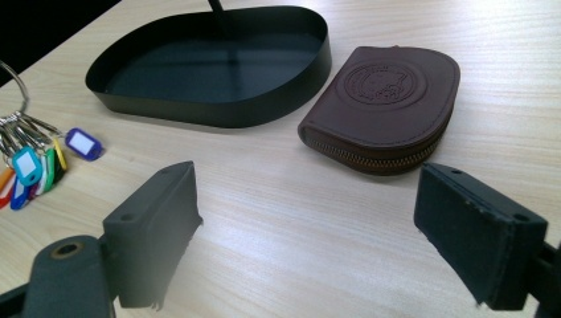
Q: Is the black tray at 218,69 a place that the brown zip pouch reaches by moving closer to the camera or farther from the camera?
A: farther
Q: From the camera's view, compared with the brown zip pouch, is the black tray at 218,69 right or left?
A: left
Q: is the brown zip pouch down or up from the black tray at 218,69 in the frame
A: down
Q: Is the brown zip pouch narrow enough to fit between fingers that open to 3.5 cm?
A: nope
